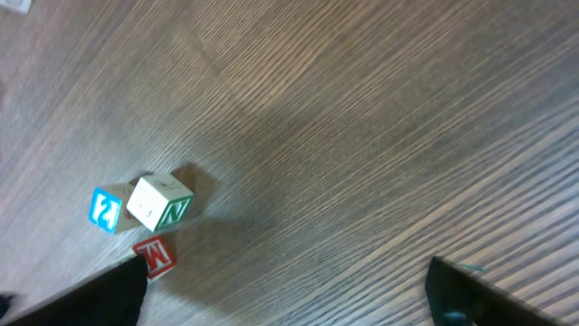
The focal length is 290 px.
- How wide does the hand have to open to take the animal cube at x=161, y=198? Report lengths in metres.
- Approximately 0.04 m.
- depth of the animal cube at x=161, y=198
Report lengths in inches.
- It's 8 in away.
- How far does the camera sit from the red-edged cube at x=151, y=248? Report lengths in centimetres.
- It's 24 cm away.
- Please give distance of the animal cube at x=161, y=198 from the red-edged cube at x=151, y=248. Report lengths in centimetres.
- Roughly 6 cm.
